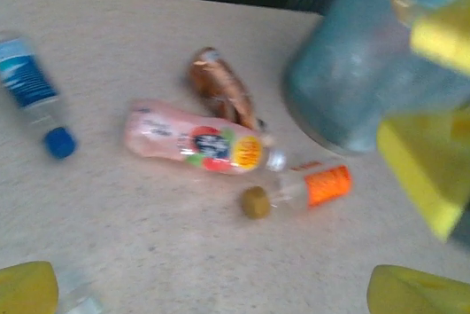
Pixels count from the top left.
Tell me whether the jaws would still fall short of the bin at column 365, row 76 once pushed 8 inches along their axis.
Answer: yes
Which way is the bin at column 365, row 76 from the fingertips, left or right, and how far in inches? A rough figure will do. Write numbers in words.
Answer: eight inches to the right
